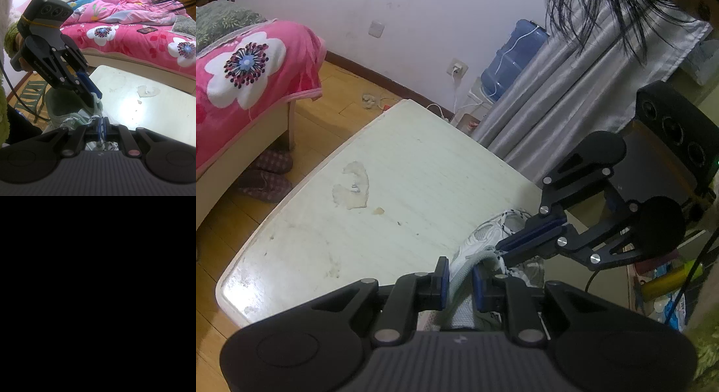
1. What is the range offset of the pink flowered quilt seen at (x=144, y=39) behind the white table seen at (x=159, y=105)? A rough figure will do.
14 inches.
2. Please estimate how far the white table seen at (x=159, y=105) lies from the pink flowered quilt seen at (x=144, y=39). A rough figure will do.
21 inches.
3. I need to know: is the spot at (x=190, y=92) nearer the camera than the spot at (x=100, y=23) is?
Yes.
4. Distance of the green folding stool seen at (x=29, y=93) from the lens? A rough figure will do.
33 inches.
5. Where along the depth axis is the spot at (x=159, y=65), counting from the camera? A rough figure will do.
26 inches.
